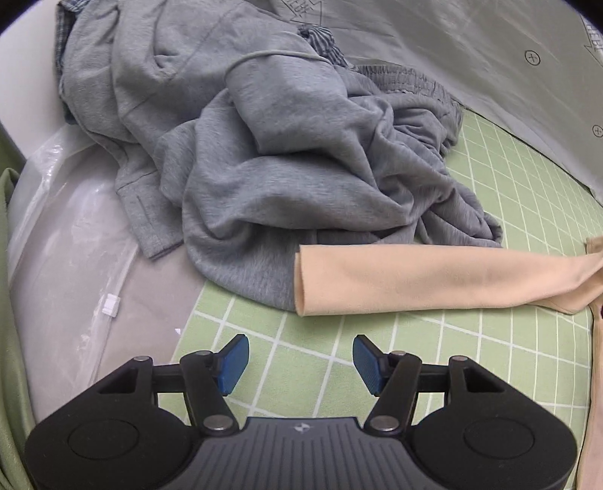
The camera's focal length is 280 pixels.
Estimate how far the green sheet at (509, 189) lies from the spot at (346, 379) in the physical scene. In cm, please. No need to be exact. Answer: 32 cm
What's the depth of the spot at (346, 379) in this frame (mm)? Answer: 174 mm
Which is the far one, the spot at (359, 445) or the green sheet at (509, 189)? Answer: the green sheet at (509, 189)
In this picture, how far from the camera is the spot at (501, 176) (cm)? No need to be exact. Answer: 28 cm
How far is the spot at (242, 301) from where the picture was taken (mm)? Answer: 194 mm
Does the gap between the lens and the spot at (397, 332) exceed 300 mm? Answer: no
